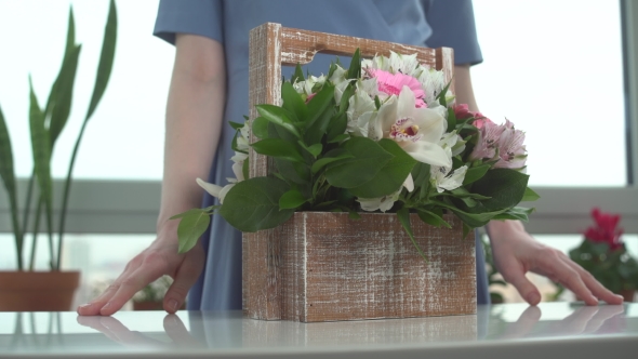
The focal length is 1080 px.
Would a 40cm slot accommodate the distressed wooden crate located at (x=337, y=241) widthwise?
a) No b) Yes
b
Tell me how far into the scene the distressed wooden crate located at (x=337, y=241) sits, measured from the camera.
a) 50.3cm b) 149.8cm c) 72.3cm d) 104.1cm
d
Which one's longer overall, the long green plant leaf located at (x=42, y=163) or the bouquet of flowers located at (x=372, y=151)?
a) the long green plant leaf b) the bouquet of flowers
a
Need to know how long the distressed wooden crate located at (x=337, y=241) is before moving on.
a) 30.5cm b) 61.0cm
a
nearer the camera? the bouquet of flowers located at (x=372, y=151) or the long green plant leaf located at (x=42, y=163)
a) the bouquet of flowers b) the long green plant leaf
a
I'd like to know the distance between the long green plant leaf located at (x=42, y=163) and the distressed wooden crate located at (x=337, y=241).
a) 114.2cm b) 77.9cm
a
